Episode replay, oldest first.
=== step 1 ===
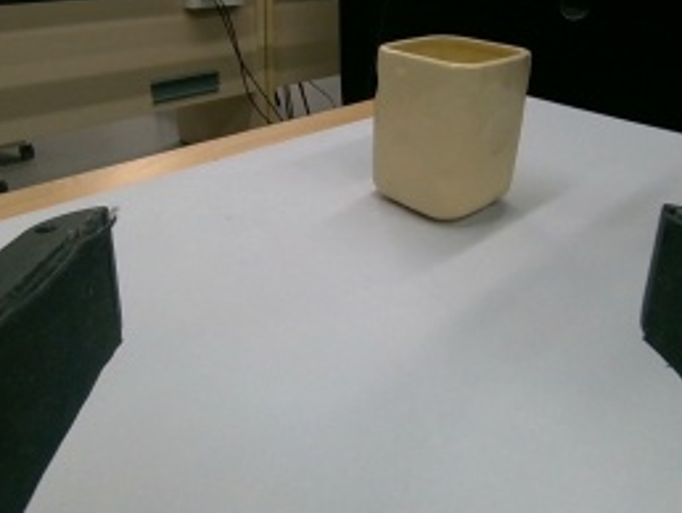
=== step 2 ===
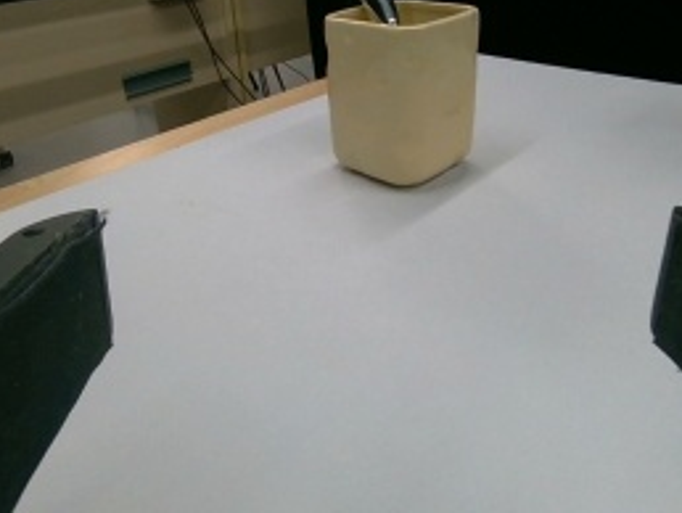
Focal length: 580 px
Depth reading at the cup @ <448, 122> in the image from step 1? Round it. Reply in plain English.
36 centimetres, roughly.
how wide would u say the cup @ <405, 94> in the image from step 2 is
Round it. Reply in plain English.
Around 10 centimetres across.
